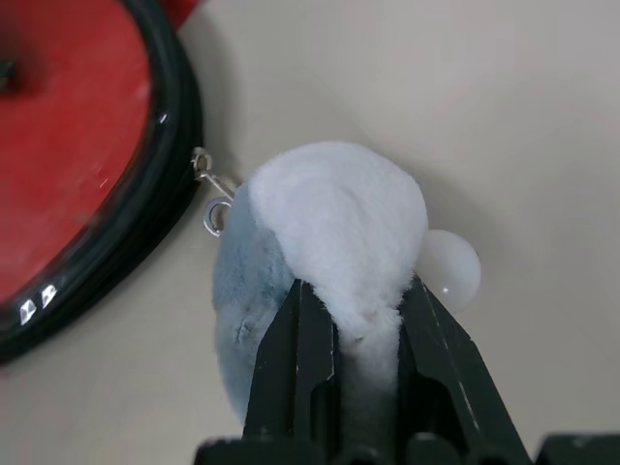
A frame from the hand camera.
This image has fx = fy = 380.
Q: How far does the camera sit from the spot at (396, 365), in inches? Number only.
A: 2.6
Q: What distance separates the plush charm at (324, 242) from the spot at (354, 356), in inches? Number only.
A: 0.9
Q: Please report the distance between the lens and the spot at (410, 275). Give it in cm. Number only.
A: 7.8
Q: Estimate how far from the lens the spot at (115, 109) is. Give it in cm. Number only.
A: 14.5
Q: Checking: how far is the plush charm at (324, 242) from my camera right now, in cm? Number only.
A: 7.4
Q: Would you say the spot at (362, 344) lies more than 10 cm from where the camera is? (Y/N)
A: N
